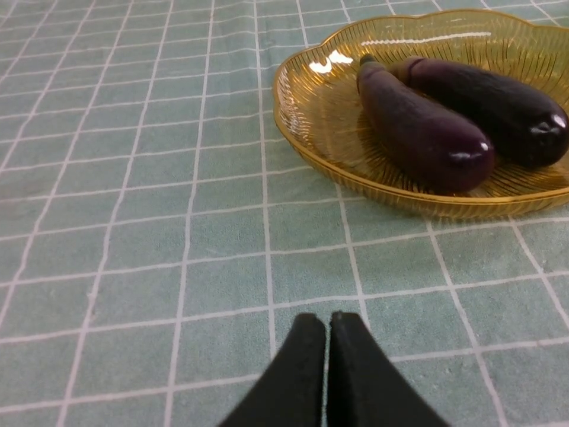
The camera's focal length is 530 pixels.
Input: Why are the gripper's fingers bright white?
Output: They aren't white; they're black.
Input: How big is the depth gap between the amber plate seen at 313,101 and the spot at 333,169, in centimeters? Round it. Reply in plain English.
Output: From the viewpoint, the amber plate seen at 313,101 is farther than the spot at 333,169 by approximately 10 centimetres.
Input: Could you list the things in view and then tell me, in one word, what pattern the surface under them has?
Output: Tiled
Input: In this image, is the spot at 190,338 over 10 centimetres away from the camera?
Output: Yes
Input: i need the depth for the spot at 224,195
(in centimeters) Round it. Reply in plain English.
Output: The camera sees the spot at 224,195 at a depth of 35 centimetres.
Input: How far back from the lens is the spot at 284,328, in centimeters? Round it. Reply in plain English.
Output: The range from the camera to the spot at 284,328 is 27 centimetres.
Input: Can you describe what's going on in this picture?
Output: A shiny amber dish holding two dark purple, eggplant-like items sits on a grey-green tiled surface with pale grout lines. The dark tips of a gripper reach in from the bottom edge, and they aren't holding anything.
